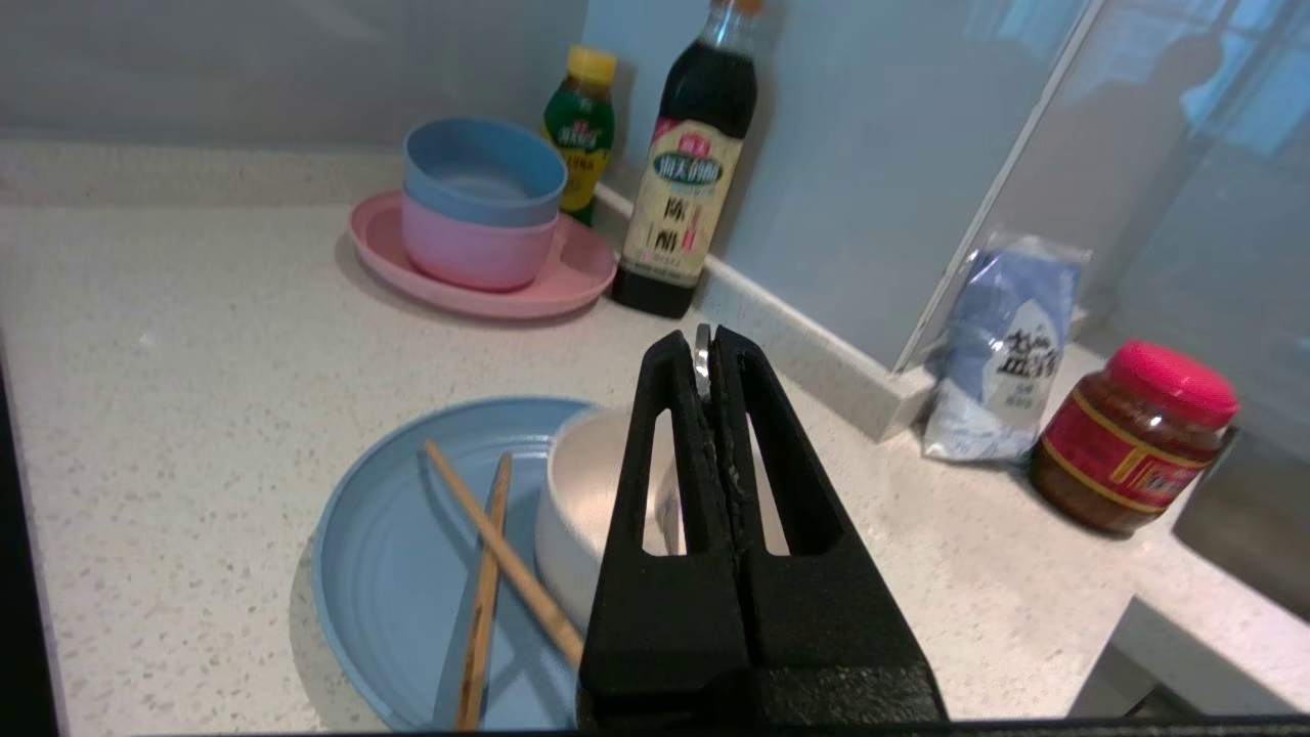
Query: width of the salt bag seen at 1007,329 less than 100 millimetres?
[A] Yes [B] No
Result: [A] Yes
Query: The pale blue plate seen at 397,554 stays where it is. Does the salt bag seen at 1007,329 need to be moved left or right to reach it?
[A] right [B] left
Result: [B] left
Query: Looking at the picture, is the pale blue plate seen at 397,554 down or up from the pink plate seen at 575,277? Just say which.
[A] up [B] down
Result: [B] down
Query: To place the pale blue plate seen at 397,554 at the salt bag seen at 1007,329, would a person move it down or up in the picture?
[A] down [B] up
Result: [B] up
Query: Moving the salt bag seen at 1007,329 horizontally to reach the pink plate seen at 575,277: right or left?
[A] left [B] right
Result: [A] left
